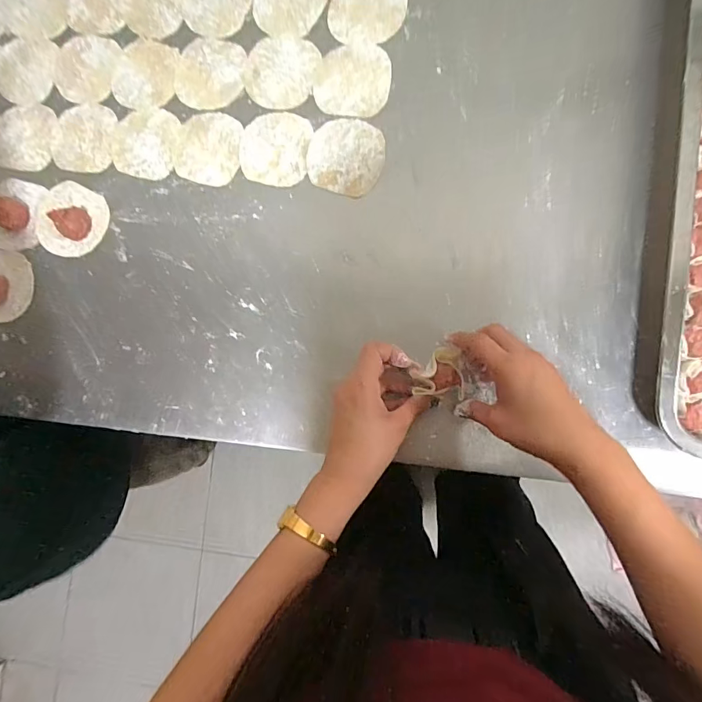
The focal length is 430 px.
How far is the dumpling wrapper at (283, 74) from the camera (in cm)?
46.6
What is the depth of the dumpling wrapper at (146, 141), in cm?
47.8
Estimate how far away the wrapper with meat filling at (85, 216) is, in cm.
47.1
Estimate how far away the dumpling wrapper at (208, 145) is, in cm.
46.8
